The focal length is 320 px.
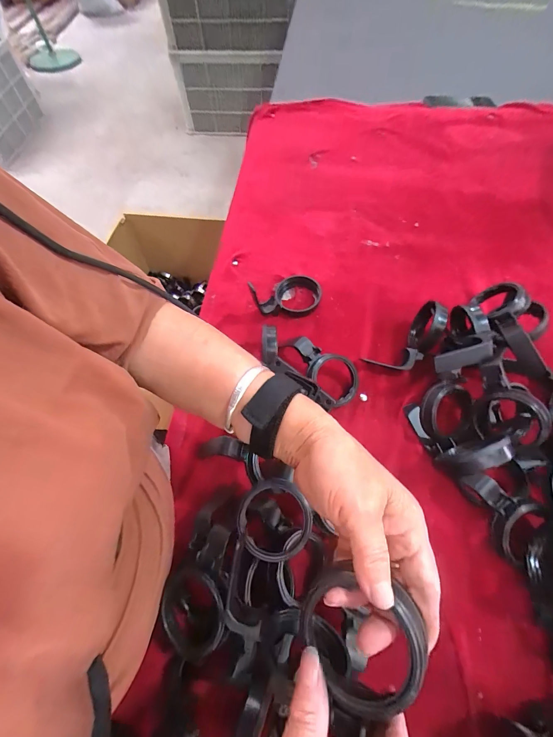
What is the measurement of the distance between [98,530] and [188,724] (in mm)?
235

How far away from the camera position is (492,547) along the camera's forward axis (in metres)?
0.342

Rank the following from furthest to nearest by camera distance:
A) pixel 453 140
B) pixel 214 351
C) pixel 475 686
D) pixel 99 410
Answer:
pixel 453 140 > pixel 475 686 > pixel 214 351 > pixel 99 410

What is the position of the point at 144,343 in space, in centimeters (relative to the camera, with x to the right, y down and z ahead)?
(-10.4, -2.0, 25.0)

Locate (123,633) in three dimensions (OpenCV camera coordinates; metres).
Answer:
(-0.122, 0.212, 0.252)

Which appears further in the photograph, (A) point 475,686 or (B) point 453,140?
(B) point 453,140

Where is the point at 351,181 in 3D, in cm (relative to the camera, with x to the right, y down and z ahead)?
(16.5, -40.9, 69.4)

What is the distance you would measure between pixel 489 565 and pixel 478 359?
0.222 m

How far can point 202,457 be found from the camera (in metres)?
0.409

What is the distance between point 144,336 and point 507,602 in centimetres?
43.5

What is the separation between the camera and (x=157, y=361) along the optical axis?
251mm

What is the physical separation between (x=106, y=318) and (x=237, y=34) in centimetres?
273.7

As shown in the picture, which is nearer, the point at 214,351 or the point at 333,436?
the point at 333,436

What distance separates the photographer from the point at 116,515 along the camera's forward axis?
0.668ft

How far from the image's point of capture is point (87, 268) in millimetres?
213

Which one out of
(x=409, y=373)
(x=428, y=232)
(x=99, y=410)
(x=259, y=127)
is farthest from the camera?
(x=259, y=127)

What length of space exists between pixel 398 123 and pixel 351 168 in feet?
0.553

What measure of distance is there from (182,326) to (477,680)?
425mm

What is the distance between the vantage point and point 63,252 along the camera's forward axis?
0.195 meters

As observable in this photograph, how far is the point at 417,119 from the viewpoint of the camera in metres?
0.722

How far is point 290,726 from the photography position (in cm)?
16.1

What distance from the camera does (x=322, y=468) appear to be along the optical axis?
19.4 cm

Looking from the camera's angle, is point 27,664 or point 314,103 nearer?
point 27,664
